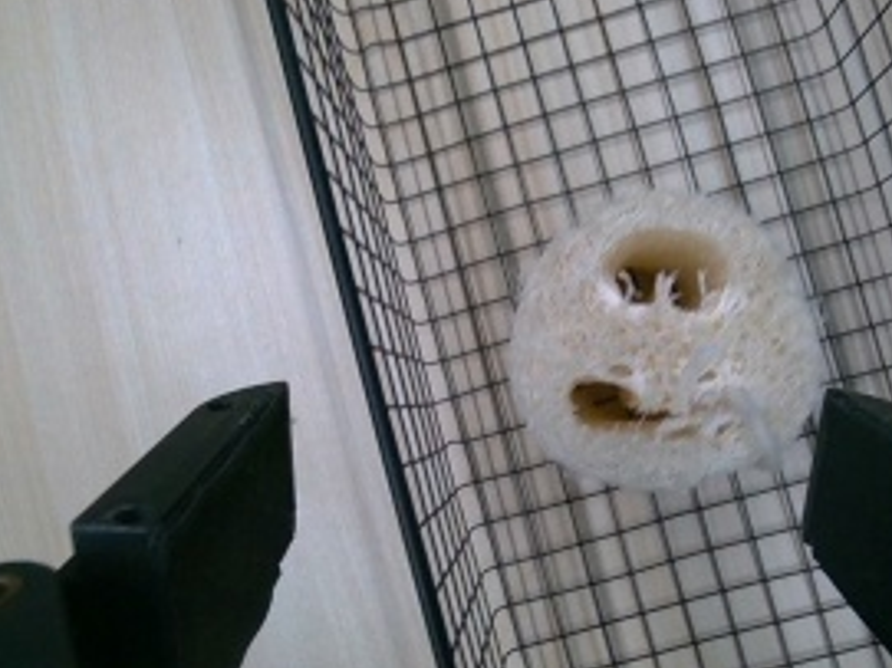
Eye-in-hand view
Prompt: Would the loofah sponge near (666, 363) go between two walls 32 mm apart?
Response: No.

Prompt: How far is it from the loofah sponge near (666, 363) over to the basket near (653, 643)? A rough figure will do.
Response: Around 115 mm.

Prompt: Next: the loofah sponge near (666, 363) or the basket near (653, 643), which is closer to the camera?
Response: The loofah sponge.

